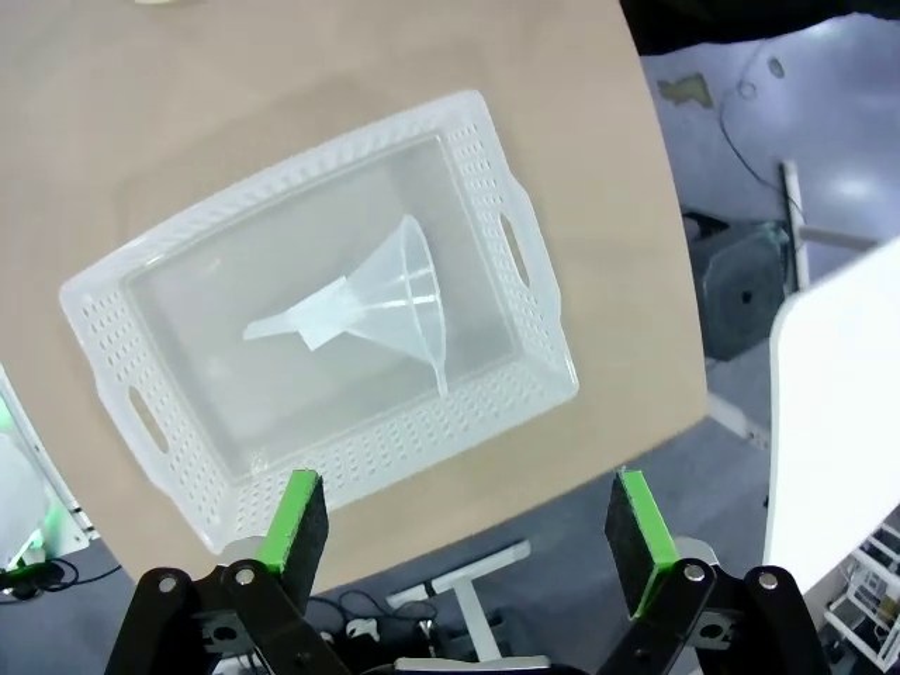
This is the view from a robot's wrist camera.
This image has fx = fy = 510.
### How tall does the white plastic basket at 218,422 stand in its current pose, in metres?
0.071

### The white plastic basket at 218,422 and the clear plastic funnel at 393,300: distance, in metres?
0.167

